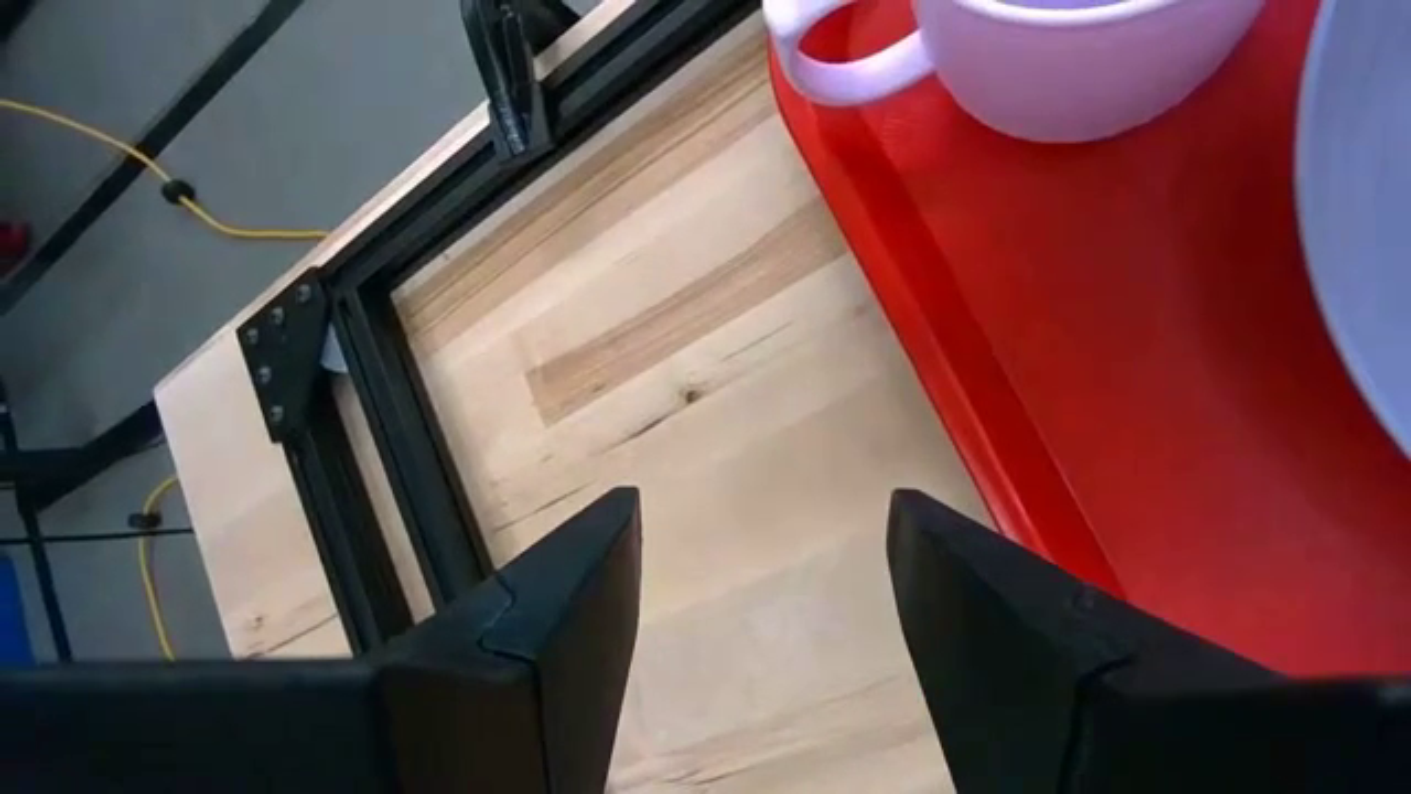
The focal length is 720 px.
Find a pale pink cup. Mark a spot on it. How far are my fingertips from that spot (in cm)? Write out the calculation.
Where the fingertips would meet: pixel (776, 529), depth ≈ 11.0 cm
Pale pink cup: pixel (1065, 69), depth ≈ 15.7 cm
Forward = object depth − fingertip depth = 15.7 − 11.0 = 4.7 cm
Right of the fingertips ≈ 6.9 cm
Down from the fingertips ≈ -9.3 cm
Total distance = √(forward² + right² + down²) = √(4.7² + 6.9² + (-9.3)²) = 12.5 cm
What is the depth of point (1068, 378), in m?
0.215
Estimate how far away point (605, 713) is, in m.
0.085
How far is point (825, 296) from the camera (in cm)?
24.7
